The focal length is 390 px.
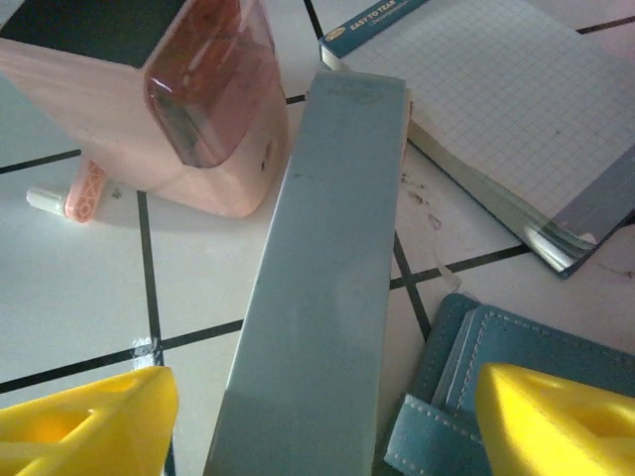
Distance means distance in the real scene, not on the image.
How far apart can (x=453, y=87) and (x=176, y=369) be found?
168 millimetres

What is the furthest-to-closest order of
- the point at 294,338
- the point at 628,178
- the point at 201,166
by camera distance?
the point at 628,178
the point at 201,166
the point at 294,338

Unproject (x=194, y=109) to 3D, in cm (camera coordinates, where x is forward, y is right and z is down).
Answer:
(10.7, -3.4, -3.6)

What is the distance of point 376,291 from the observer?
97 mm

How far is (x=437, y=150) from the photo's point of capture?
0.545ft

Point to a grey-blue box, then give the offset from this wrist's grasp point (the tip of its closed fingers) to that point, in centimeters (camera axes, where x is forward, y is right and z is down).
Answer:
(327,248), offset (1.0, 0.1, -3.3)

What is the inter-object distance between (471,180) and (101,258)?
0.517 ft

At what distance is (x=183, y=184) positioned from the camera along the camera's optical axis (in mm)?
143

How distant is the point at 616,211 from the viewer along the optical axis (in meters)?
0.15

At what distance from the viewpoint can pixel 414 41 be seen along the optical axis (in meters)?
0.19

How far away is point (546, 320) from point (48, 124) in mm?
239

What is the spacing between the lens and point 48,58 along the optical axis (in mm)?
102

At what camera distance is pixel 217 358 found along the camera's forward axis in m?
0.15

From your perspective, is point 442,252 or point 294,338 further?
point 442,252

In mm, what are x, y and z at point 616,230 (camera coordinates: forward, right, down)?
(153, 118, -5)

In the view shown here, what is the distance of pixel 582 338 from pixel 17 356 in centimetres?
20.6

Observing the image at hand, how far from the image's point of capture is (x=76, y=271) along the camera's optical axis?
161mm
